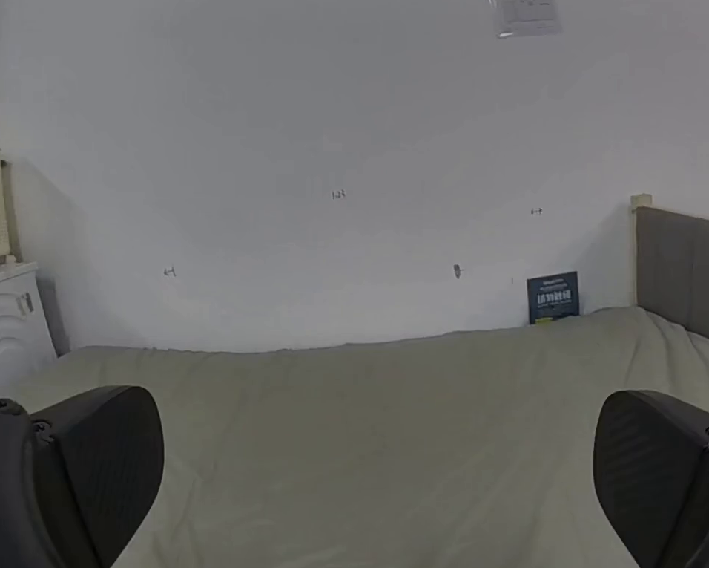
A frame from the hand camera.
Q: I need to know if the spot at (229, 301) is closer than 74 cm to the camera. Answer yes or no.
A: no
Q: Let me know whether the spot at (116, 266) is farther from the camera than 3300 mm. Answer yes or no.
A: no
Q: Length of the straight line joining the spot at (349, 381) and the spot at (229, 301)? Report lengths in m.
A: My estimate is 0.572 m.
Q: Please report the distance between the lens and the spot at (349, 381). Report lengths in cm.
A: About 109.1 cm from the camera.
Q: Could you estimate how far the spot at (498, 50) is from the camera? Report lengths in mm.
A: Roughly 1107 mm.
